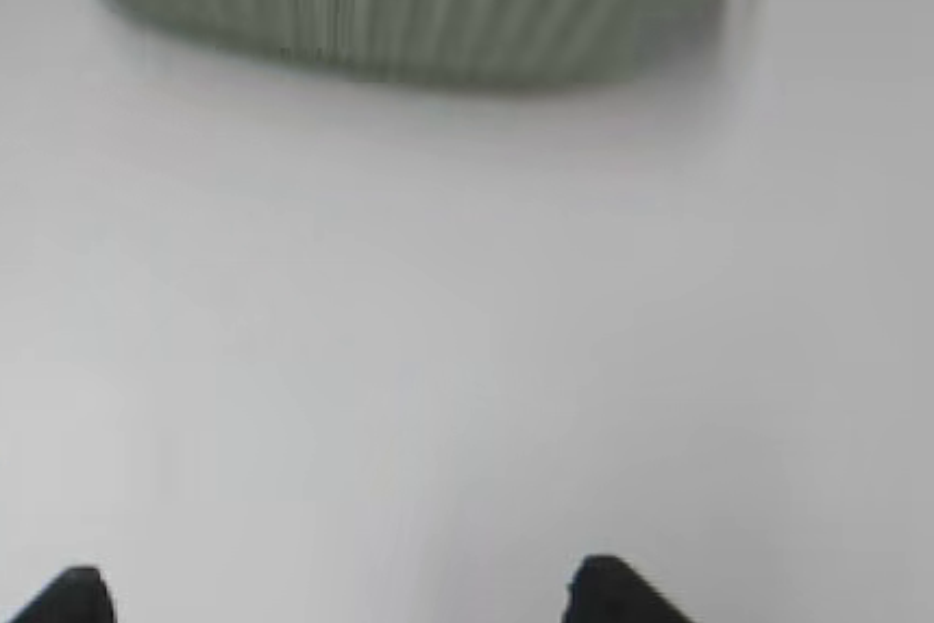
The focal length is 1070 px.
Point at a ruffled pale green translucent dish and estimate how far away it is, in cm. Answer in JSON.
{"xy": [453, 14], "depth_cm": 29.1}
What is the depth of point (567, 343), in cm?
32.7
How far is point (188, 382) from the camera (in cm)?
31.7
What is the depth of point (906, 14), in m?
0.36
